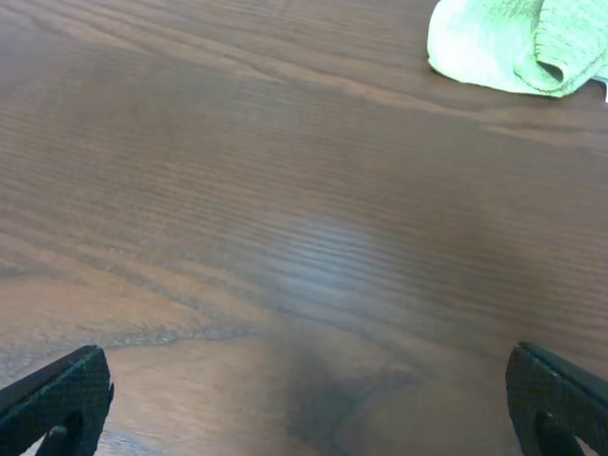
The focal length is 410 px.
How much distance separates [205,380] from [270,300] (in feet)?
0.15

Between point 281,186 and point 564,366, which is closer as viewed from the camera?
point 564,366

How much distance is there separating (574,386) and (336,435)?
0.12 meters

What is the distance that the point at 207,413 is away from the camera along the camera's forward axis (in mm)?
175

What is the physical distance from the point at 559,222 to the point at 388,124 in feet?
0.40

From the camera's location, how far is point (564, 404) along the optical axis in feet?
0.25

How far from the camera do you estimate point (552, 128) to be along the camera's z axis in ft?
0.95

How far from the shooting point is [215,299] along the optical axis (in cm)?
20.3

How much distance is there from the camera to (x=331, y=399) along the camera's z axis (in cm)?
18.2

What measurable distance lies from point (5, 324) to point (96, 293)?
4.1cm

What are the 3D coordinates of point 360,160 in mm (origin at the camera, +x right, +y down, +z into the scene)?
(35, -43, 259)

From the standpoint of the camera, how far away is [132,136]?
0.838ft

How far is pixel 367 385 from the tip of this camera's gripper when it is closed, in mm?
103

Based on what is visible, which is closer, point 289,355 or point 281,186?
point 289,355

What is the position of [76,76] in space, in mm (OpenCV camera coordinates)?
(-157, -105, 280)

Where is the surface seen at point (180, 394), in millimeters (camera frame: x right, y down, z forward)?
(-54, 73, 179)

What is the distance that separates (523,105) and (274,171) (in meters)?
0.20

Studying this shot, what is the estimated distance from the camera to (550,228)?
0.24 m

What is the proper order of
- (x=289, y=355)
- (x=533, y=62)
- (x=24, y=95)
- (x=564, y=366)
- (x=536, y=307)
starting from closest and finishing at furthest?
1. (x=564, y=366)
2. (x=289, y=355)
3. (x=536, y=307)
4. (x=24, y=95)
5. (x=533, y=62)

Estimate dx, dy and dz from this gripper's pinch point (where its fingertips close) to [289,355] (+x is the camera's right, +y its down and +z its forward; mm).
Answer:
(-6, 25, 96)

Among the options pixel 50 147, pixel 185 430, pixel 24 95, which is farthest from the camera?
pixel 24 95

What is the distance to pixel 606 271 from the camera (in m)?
0.23

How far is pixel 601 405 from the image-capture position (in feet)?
0.22

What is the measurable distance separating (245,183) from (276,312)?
0.269 ft

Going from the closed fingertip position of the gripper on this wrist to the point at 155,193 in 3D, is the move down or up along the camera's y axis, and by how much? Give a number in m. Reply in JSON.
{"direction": "up", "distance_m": 0.054}

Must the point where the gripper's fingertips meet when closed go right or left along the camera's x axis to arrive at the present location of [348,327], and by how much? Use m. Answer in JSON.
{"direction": "right", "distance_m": 0.023}

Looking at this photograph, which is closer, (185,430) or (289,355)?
(185,430)
